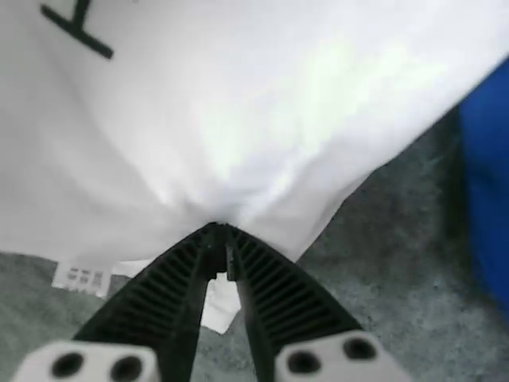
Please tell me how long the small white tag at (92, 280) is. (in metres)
It measures roughly 0.020 m.
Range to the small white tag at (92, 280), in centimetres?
13.6 cm or so.
